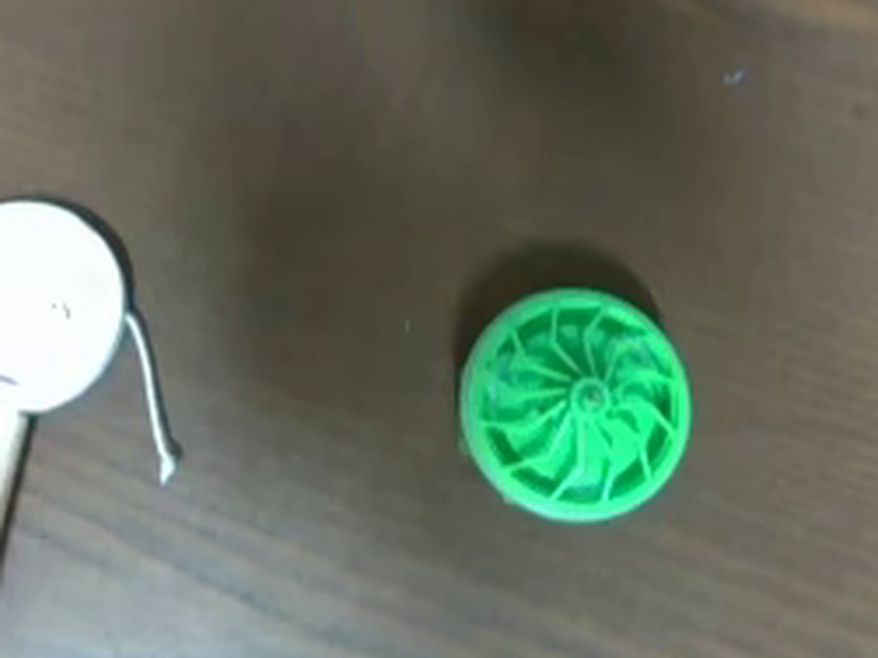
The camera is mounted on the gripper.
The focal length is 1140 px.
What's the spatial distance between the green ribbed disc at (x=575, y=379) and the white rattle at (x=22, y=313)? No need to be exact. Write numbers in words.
One hundred thirty millimetres.
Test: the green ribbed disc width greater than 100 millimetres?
No.
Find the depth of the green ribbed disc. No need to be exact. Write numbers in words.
Two hundred fifty-three millimetres.
